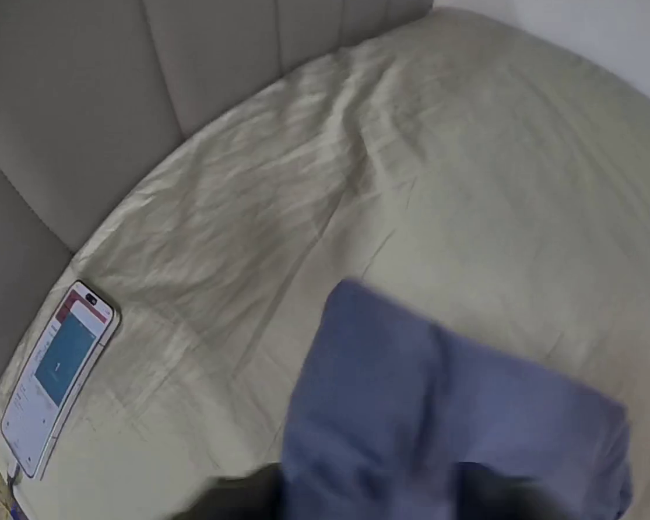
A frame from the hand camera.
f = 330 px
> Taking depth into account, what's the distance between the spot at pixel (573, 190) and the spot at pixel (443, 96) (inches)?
around 7.7 inches
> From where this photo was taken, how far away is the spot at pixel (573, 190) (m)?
around 0.276 metres
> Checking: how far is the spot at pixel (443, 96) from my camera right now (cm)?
around 37.1 centimetres
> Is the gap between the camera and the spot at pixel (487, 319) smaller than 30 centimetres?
yep
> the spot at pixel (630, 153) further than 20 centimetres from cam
yep
